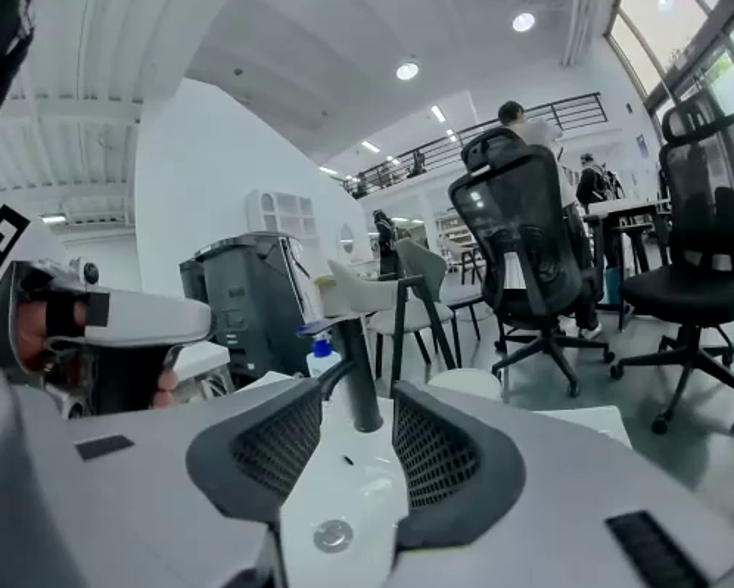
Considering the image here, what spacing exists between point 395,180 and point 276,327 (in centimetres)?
581.9

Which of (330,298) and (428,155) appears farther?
(428,155)

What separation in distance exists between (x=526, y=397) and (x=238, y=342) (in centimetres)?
153.5

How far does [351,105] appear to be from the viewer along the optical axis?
4.85m

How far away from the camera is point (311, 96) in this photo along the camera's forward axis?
14.253 feet

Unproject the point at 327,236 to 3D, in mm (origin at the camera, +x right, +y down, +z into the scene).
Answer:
(-628, -928, 3476)

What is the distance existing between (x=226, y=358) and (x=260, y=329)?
403 millimetres

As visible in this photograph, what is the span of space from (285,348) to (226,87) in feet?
18.93

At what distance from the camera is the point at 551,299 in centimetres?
72.8

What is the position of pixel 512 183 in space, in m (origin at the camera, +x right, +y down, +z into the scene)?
(0.554, -0.404, 0.704)

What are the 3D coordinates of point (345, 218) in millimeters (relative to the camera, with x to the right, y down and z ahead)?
(-394, -1410, 4006)

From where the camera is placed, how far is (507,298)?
0.89 m

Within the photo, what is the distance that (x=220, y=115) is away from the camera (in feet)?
6.47

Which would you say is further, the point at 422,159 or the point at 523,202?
the point at 422,159

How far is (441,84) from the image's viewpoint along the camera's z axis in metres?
3.98

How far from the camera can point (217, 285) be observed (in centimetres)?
120.8

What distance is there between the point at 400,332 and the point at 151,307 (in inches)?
33.23

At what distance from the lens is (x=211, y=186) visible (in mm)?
1906

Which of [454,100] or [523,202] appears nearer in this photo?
[523,202]

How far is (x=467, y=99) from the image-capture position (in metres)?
4.30

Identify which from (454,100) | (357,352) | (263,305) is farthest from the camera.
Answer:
(454,100)

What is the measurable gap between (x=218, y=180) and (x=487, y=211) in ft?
8.58

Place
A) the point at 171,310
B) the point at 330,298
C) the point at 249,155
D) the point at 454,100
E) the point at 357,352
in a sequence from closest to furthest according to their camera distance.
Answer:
1. the point at 171,310
2. the point at 357,352
3. the point at 330,298
4. the point at 249,155
5. the point at 454,100
